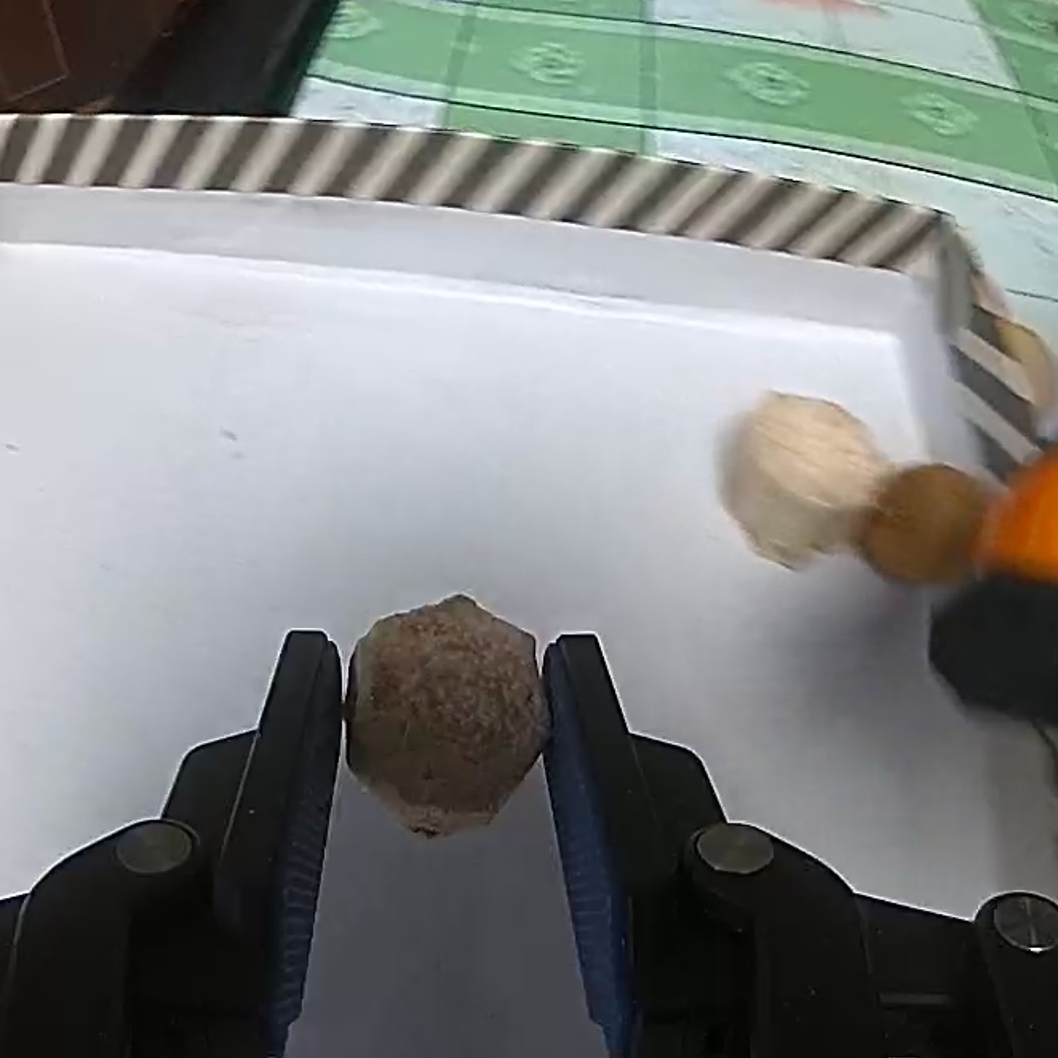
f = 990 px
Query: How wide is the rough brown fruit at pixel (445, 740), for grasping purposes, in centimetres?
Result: 2.3
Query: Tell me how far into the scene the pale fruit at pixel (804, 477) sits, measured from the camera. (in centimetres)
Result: 16.9
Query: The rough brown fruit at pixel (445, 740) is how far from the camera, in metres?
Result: 0.106
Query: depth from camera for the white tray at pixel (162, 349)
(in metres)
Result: 0.199
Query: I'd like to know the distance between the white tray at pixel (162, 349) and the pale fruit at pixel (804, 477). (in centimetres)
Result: 12.9
